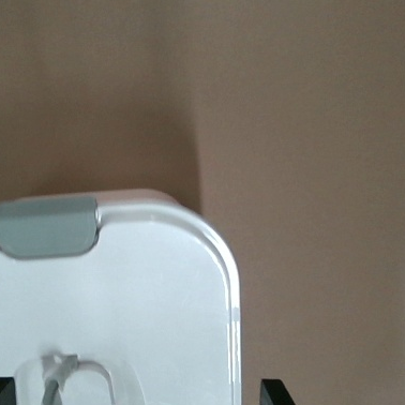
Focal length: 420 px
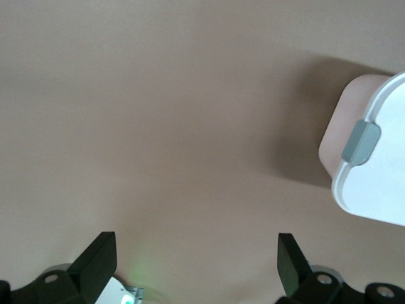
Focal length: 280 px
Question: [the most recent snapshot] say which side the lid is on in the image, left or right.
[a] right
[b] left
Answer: a

